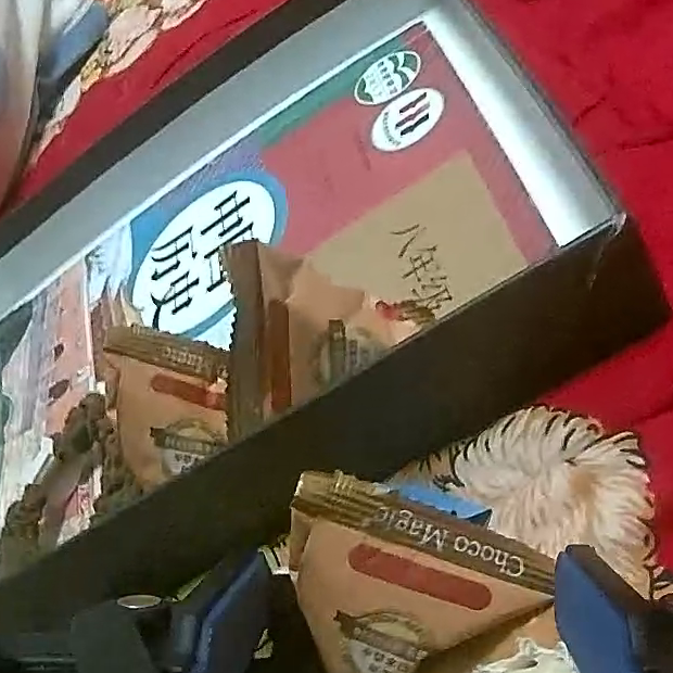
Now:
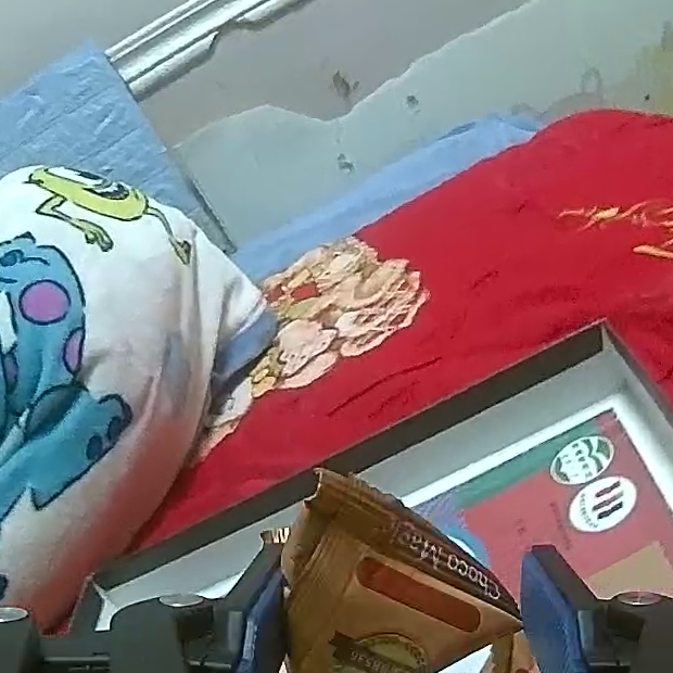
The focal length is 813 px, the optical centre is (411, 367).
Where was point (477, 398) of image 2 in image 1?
[271, 31]
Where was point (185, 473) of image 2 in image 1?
[16, 185]
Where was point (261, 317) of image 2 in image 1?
[88, 13]
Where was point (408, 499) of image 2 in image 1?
[212, 153]
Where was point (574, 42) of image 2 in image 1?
out of view
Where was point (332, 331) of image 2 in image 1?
[156, 10]
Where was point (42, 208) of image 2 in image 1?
out of view
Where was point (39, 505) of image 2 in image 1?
out of view
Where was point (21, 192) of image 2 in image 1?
out of view
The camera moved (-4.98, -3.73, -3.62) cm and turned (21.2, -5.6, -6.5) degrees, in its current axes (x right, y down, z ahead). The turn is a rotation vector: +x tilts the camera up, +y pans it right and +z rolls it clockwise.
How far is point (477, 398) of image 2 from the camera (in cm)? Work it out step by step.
Match in image 1: (271, 31)
Lens distortion: too large to triangulate
Estimated depth ≈ 40.4 cm
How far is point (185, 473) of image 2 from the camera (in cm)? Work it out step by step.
Match in image 1: (16, 185)
Lens distortion: too large to triangulate
Estimated depth ≈ 59.1 cm
